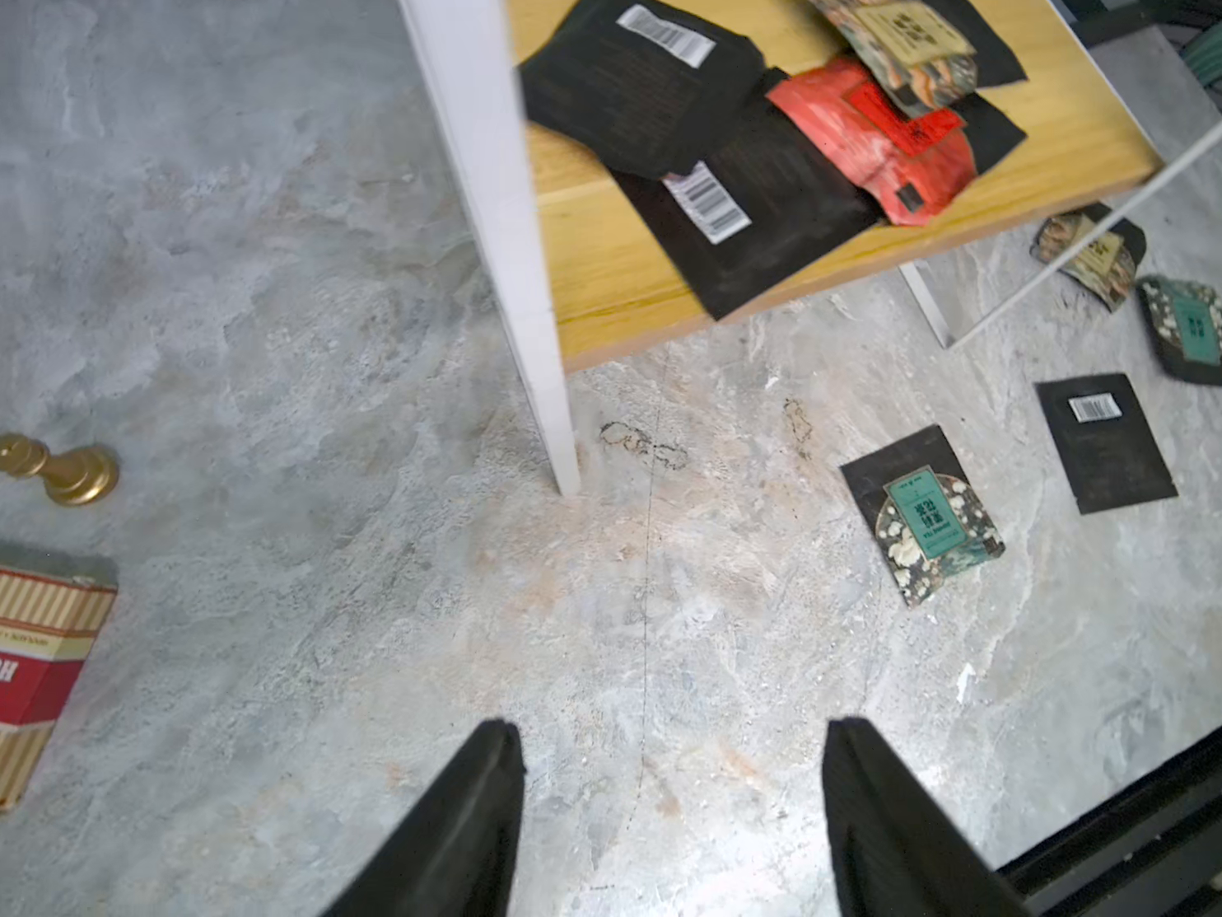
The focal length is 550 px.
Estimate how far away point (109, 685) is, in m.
0.270
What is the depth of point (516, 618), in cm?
30.3
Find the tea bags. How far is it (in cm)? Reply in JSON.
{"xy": [850, 99], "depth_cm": 21.5}
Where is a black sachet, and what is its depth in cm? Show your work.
Pixel: (755, 218)
Edges: (720, 148), (795, 274)
Span in the image = √((795 - 720)² + (274 - 148)²) = 147 px
True span ≈ 5.4 cm
Distance from the camera = focal length · true span / span in the image = 550 · 5.4 / 147 = 20.2 cm
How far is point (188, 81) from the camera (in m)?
0.376
